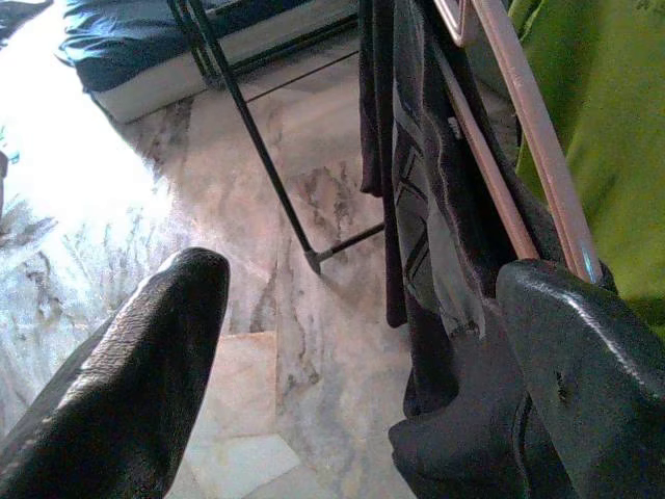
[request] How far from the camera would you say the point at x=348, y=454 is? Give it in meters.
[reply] 0.740 m
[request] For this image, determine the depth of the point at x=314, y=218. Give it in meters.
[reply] 1.013 m
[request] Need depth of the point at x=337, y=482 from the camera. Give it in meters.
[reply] 0.719 m
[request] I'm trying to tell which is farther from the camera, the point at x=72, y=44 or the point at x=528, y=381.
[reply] The point at x=72, y=44
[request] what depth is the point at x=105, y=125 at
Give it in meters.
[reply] 1.321 m
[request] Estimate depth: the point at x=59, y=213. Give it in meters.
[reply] 1.152 m
